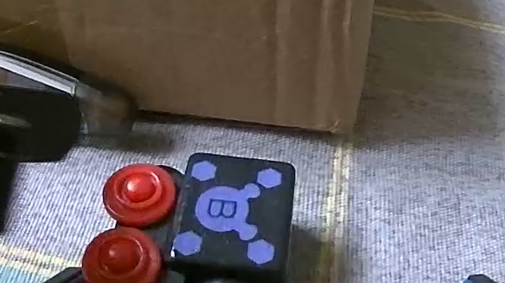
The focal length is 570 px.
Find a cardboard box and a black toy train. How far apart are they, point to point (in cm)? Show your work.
Cardboard box: at (219, 15), depth ≈ 16.0 cm
Black toy train: at (185, 275), depth ≈ 12.8 cm
Offset across the image ≈ 6.8 cm
Depth offset = 16.0 - 12.8 = 3.2 cm
Straight-line distance = sqrt(offset across the image^2 + depth offset^2) = sqrt(6.8^2 + 3.2^2) = 7.5 cm
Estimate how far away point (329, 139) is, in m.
0.194
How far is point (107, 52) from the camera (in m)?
0.175
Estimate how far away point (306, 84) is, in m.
0.173
